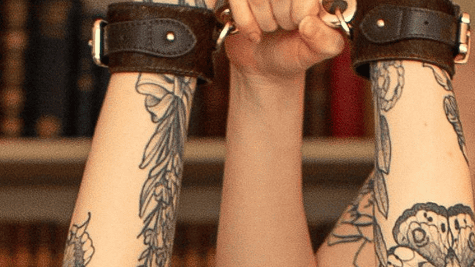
Quick one: depth of the red book near 347,98? Measure in meters. Format: JSON

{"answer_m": 1.95}

